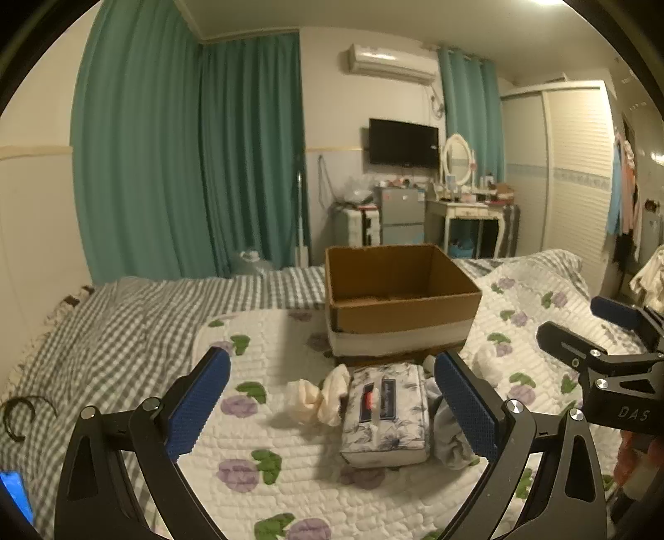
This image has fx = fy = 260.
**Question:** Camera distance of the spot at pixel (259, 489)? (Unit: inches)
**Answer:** about 7.2 inches

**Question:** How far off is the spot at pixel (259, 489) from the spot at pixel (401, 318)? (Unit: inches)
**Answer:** about 10.2 inches

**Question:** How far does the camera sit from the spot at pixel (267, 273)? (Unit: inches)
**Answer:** about 24.5 inches

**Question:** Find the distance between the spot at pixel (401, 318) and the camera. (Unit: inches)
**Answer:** about 12.2 inches

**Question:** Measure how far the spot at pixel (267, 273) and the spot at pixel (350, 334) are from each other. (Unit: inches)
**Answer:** about 14.4 inches

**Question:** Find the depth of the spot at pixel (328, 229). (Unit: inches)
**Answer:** about 89.6 inches

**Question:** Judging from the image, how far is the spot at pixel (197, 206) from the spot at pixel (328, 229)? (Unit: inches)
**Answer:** about 45.6 inches

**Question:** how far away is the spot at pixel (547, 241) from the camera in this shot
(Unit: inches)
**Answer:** about 73.0 inches

